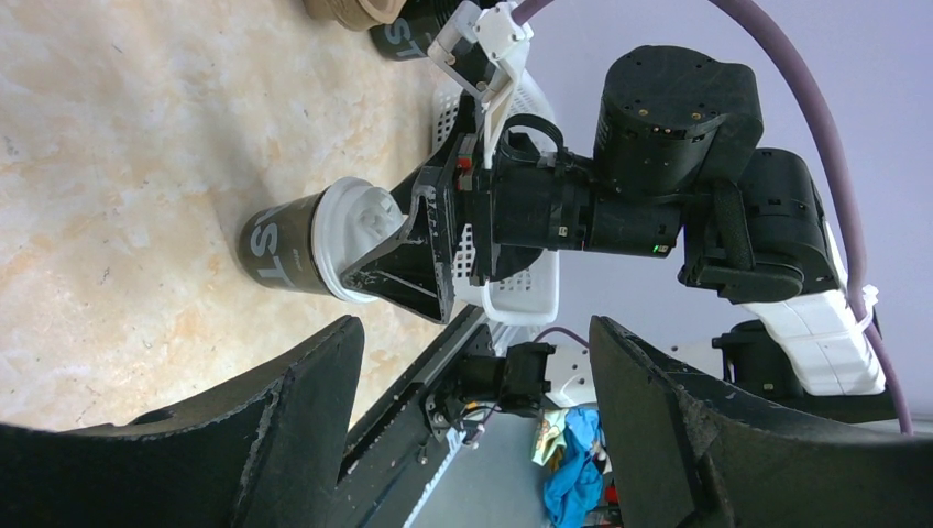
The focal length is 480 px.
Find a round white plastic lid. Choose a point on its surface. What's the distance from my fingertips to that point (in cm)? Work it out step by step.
Where the fingertips would meet: at (474, 326), depth ≈ 14.9 cm
Round white plastic lid: at (358, 215), depth ≈ 33.6 cm
Forward = object depth - fingertip depth = 33.6 - 14.9 = 18.7 cm
Right of the fingertips ≈ -8.2 cm
Down from the fingertips ≈ -5.4 cm
Distance = √(forward² + right² + down²) = √(18.7² + (-8.2)² + (-5.4)²) = 21.1 cm
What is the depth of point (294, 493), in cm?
9.2
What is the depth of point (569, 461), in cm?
95.1
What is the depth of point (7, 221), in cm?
25.2
